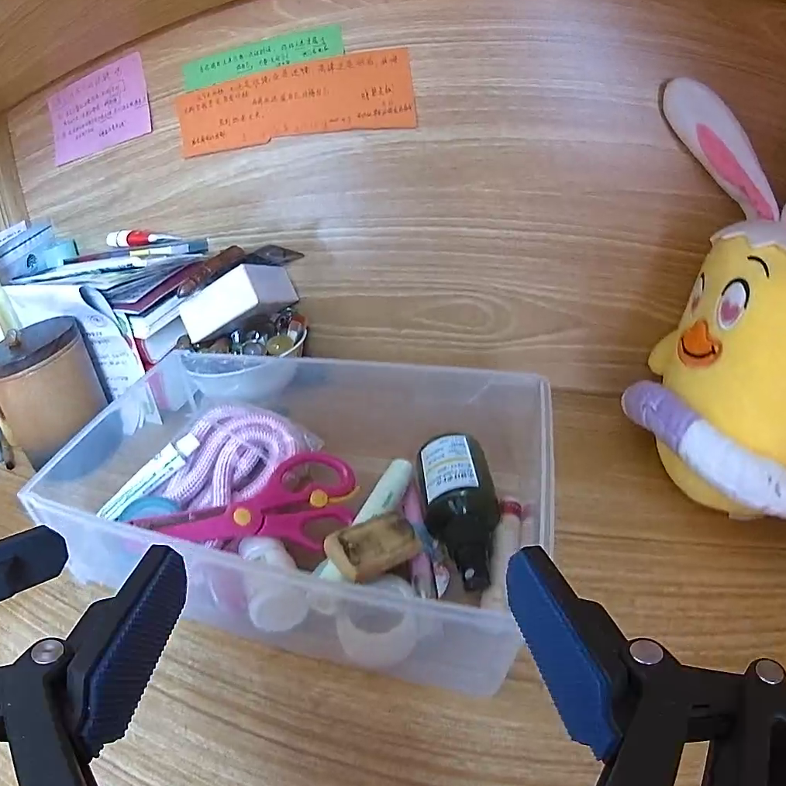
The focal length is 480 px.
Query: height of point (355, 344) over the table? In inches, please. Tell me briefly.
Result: It's 1.1 inches up.
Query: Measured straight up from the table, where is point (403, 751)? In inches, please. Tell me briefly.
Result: Its height is 0.0 inches.
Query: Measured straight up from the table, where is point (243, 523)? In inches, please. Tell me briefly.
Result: It's 1.6 inches up.
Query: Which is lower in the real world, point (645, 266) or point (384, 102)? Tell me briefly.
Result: It's point (645, 266).
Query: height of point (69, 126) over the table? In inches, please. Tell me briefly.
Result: It's 11.4 inches up.
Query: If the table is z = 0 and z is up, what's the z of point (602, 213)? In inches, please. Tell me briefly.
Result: Its height is 5.9 inches.
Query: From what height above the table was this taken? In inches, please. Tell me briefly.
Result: The camera is at 8.2 inches.
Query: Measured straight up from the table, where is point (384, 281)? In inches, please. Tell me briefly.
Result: It's 3.4 inches up.
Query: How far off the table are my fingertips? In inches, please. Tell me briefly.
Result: The drop is 4.1 inches.
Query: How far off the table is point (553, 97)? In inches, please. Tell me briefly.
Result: It's 9.2 inches up.
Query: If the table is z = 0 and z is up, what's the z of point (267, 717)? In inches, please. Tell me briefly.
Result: It's 0.0 inches up.
